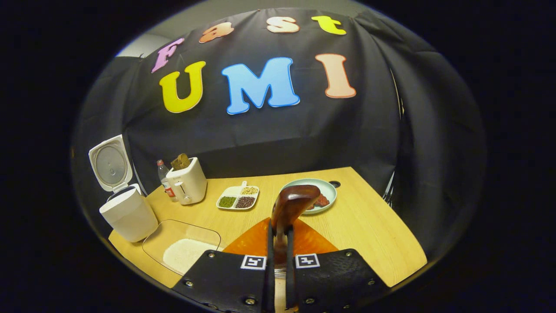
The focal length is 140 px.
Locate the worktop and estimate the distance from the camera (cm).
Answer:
(369,226), 26.7 cm

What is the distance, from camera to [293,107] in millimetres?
602

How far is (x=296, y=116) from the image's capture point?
2.015 feet

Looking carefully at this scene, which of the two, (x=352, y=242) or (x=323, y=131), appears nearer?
(x=352, y=242)

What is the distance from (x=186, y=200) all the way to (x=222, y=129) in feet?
1.349

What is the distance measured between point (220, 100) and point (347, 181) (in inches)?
27.84

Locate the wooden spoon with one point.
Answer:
(292, 208)

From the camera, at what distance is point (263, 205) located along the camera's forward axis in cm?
45.2

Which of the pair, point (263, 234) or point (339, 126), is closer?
point (263, 234)

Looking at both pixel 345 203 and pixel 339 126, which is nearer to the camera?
pixel 345 203

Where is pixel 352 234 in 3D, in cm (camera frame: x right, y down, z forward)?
(17.9, 21.0, 26.2)

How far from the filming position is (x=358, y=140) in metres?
0.629

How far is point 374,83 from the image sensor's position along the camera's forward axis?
52.4 centimetres

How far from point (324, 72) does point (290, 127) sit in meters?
0.369

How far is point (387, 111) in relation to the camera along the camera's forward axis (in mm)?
560

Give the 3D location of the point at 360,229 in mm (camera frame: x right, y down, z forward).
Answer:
(205, 203, 268)

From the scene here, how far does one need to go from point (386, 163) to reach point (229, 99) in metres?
0.937

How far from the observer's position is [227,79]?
553 millimetres

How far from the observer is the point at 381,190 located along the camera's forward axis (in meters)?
0.693
